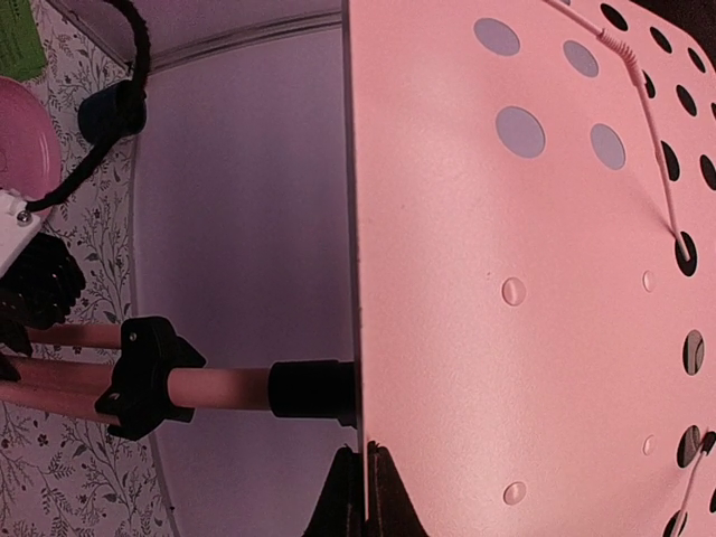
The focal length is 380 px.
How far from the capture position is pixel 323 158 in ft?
2.022

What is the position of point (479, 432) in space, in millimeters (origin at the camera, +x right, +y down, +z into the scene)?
(35, 48, 100)

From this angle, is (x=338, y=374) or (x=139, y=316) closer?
(x=338, y=374)

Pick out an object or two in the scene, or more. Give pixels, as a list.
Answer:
- round pink disc (28,134)

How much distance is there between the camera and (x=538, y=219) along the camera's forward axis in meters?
0.116

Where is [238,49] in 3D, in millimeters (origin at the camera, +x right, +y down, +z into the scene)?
(-240, -430, 649)

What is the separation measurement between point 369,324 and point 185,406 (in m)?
0.109

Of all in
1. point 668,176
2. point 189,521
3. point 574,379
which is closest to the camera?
point 574,379

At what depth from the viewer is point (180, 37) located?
60.6cm

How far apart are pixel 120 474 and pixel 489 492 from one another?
59.1cm

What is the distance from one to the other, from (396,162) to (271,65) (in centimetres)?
66.0

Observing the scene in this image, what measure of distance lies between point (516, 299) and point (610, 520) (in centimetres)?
9.9

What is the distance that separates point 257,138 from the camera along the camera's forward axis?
0.626m

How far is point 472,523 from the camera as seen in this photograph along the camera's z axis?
0.094m

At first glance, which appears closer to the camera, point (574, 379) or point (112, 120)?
point (574, 379)

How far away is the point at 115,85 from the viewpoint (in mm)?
442

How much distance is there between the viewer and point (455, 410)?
0.100m

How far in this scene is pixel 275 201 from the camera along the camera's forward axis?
0.611m
